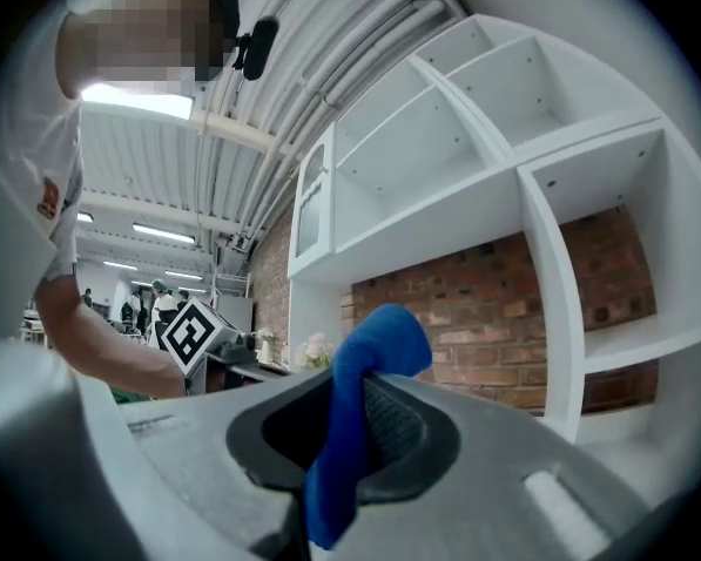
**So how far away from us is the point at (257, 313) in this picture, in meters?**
2.402 meters

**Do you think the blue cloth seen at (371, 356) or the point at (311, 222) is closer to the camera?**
The blue cloth seen at (371, 356)

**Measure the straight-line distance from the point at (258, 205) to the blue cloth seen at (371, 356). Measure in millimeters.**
2577 millimeters

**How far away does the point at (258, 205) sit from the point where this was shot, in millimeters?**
2110 millimeters

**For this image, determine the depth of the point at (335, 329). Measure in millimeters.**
756 millimeters

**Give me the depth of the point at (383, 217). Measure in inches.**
25.9 inches

